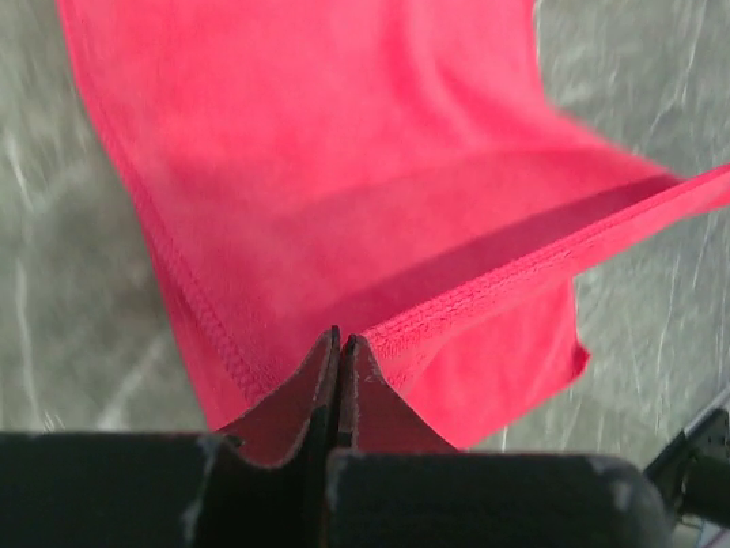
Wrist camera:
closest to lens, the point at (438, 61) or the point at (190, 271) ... the point at (190, 271)
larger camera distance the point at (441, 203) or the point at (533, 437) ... the point at (533, 437)
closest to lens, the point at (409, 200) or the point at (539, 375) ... the point at (409, 200)
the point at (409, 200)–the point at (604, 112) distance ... 229 millimetres
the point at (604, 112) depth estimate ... 414 millimetres
